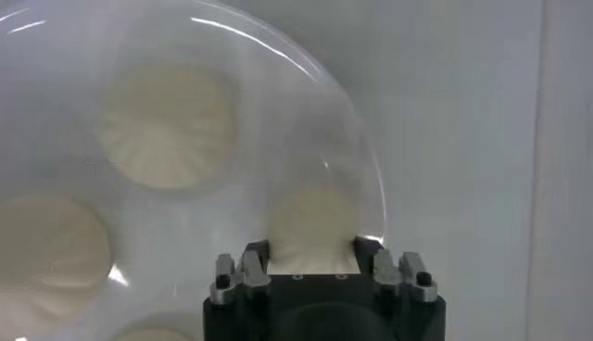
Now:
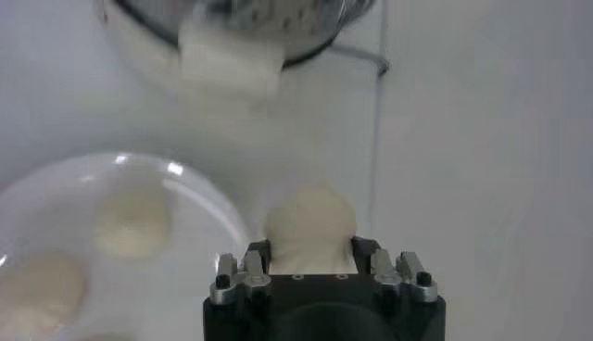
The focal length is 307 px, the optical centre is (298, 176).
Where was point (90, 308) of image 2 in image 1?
[130, 277]
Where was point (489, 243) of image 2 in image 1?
out of view
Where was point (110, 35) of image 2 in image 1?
out of view
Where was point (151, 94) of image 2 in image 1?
out of view
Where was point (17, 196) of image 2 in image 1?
out of view
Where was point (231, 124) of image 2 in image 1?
out of view
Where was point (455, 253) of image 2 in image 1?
out of view
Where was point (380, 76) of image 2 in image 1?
out of view
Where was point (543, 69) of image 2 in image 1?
out of view
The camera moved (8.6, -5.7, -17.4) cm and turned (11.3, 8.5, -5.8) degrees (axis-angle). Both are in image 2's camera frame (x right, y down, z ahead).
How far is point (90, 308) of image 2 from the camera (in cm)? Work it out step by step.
In image 1: (130, 277)
Lens distortion: small
Without the rotation = (130, 277) rotated by (-11.3, -8.5, 5.8) degrees = (30, 341)
Disparity in x = 30 - 90 = -60 px
Pixels from centre = 30 - 298 = -268 px
Depth = (focal length * move right - pixels from centre * move ahead) / disparity = (307 * 8.6 - (-268) * (-17.4)) / (-60) = (2640.2 - 4663.2) / (-60) = -2023 / (-60) = 33.7 cm
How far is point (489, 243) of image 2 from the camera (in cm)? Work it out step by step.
In image 1: out of view, so can't triangulate
Estimated depth ~ 66.2 cm
